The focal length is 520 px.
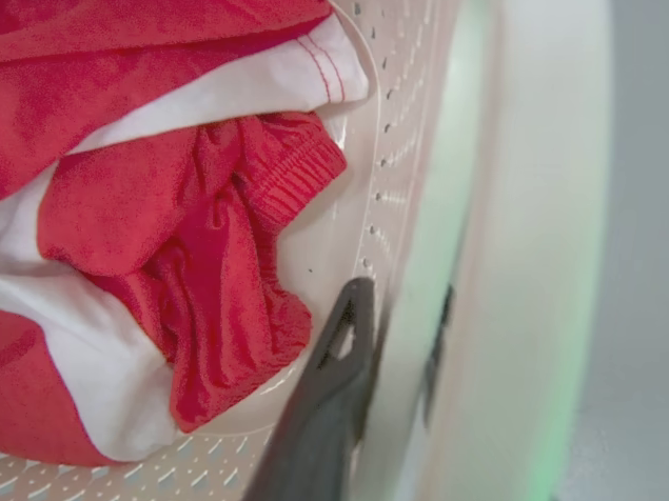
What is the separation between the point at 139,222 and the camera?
0.19m

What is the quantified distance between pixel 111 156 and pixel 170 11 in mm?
54

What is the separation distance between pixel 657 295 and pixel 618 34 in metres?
0.12

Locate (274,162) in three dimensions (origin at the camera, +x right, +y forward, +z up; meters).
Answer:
(-0.023, 0.205, 0.034)

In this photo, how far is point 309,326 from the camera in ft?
0.71

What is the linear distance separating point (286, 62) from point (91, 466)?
0.17 metres

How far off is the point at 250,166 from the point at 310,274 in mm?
54

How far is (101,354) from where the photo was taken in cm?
19.2

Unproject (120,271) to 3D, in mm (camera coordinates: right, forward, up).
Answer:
(-76, 191, -7)

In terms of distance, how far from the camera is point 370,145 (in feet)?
0.74

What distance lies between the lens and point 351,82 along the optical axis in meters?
0.21

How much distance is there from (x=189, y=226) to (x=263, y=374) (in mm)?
65

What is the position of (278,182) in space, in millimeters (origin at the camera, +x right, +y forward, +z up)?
(-22, 206, 27)

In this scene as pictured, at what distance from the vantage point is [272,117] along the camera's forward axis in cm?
20.8

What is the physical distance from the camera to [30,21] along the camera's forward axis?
0.555 ft

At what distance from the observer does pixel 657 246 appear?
232 mm

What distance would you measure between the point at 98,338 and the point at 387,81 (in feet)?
0.48

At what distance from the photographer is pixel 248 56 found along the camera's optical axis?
0.20 metres
